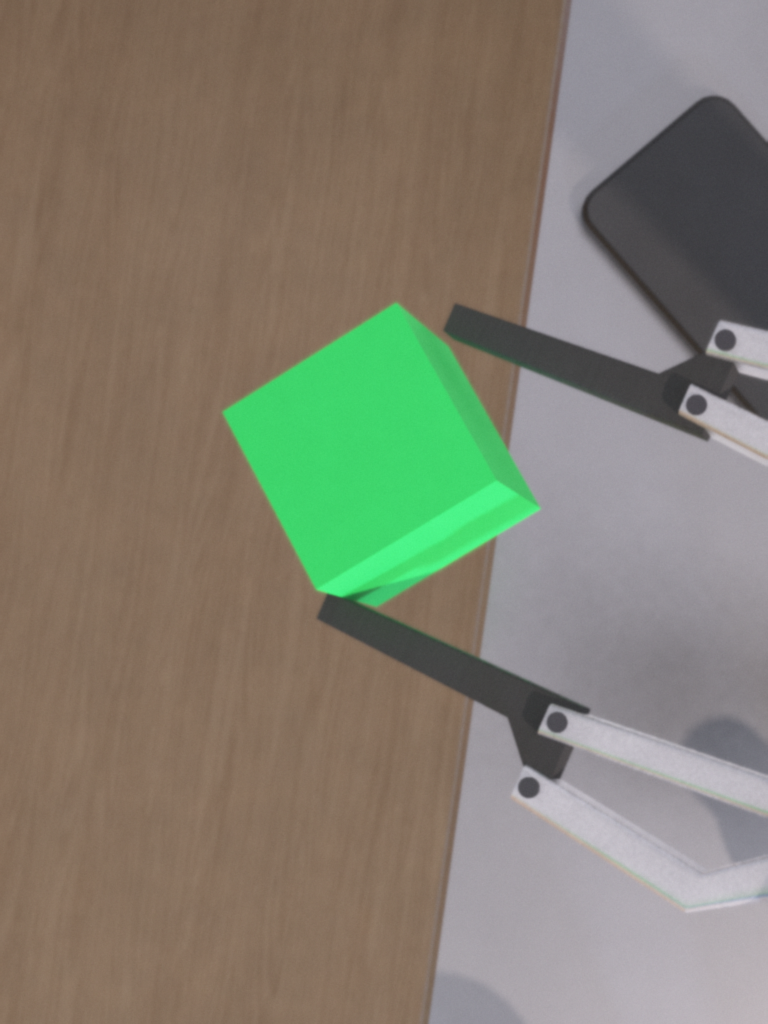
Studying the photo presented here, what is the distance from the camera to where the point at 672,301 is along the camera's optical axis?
27.82 inches

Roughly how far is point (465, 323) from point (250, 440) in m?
0.054

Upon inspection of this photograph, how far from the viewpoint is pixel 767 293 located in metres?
0.707

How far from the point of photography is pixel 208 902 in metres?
1.315

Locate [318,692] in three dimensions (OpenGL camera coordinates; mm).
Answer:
(-45, -123, -1325)

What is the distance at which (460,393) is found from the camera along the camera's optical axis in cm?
43.2

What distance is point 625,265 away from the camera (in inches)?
27.89

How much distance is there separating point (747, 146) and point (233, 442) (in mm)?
675

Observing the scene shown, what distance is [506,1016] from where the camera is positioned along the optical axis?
2.284 ft

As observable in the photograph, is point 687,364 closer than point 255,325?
Yes

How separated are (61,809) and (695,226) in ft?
2.489

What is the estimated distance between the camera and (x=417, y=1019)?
1309 mm

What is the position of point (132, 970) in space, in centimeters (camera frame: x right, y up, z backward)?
(-16.9, -30.8, -131.1)

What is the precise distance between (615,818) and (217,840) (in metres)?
0.936

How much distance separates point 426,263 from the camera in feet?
4.417

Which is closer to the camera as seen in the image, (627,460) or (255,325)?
(627,460)

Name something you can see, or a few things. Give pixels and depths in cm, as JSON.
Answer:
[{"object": "block", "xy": [380, 459], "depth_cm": 41.4}]

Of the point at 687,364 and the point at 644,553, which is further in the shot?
the point at 644,553
